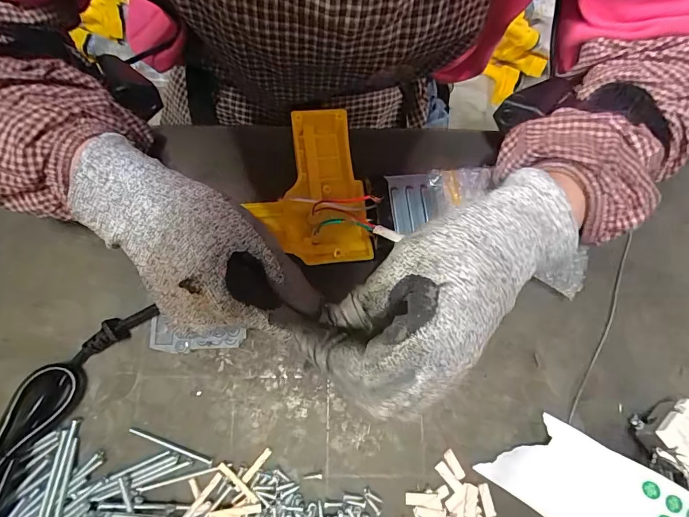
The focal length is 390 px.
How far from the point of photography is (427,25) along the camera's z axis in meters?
0.284

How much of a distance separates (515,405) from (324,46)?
0.298m

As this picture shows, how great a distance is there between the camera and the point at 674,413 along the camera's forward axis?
262mm

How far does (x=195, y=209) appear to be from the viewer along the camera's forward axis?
0.688ft

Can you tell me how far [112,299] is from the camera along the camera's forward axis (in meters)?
0.292

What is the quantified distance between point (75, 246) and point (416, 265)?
262mm

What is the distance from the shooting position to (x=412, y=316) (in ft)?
0.580

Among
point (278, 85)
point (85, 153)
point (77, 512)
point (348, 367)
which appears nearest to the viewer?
point (348, 367)

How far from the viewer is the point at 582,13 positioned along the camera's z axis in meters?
0.296

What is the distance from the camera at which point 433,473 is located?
27.5 cm

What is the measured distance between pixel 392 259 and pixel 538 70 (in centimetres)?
120.1

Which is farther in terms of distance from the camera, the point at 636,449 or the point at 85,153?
the point at 636,449

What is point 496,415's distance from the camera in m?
0.285

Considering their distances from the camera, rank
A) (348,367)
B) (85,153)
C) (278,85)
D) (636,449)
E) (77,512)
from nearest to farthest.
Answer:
(348,367)
(85,153)
(77,512)
(636,449)
(278,85)

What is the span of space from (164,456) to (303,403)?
0.100 meters

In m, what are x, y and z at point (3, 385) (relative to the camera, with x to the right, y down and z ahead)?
(-0.240, 0.089, 0.276)

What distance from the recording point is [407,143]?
33.3 cm

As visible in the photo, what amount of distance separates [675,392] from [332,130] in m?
0.323

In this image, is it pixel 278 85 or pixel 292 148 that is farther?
pixel 278 85

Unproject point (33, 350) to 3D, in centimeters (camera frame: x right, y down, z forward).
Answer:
(-22.4, 6.6, 28.2)

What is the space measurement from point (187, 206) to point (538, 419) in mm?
278

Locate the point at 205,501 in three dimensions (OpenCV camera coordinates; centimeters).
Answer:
(-9.3, 16.3, 26.3)

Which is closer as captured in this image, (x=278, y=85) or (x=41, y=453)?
(x=41, y=453)
